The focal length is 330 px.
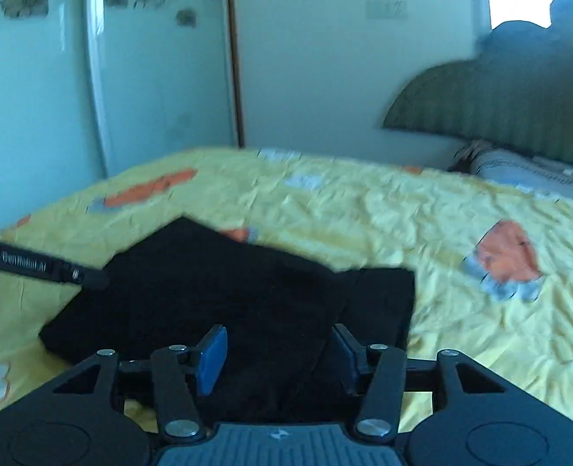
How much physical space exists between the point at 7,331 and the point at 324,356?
306 millimetres

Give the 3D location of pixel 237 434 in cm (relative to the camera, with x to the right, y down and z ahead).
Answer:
(-0.9, 3.7, 5.2)

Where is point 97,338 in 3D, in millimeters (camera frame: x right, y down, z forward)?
(-140, 76, 204)

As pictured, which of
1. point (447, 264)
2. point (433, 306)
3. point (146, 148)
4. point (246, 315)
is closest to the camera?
point (246, 315)

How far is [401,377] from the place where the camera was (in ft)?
0.242

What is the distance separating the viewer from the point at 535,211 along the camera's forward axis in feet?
1.442

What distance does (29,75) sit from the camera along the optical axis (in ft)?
2.213

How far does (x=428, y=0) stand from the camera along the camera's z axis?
3.245ft

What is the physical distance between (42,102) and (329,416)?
1.107 meters

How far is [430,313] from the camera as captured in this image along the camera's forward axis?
24.8 cm

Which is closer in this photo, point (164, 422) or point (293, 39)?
point (164, 422)

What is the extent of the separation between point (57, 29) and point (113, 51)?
0.236 meters

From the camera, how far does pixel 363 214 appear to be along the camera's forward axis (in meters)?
0.425

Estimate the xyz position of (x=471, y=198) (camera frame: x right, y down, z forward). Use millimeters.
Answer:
(312, -62, 488)

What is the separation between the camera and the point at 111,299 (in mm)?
239

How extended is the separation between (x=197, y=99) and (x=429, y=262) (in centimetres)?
131.5

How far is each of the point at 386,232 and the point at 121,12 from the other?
3.853 feet

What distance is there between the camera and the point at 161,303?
24.0cm

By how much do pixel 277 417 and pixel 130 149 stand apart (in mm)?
1154

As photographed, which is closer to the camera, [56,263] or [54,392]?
[54,392]

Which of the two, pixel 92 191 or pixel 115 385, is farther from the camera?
pixel 92 191

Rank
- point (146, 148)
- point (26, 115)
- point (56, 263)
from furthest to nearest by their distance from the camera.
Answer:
1. point (146, 148)
2. point (26, 115)
3. point (56, 263)

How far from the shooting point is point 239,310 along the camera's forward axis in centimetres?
23.1
